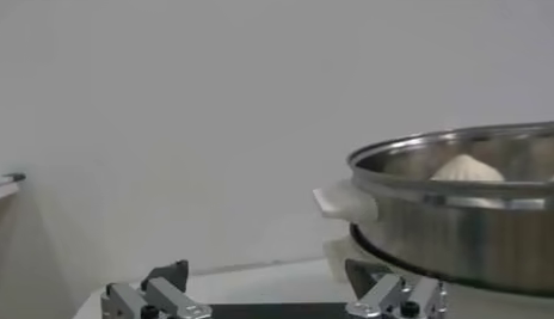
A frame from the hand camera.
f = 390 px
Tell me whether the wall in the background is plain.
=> Yes, it's plain.
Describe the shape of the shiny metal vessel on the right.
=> Round, with upright sides
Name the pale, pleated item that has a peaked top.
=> It looks like a steamed bun, or baozi.
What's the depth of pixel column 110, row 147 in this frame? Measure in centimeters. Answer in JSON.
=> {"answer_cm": 64.4}
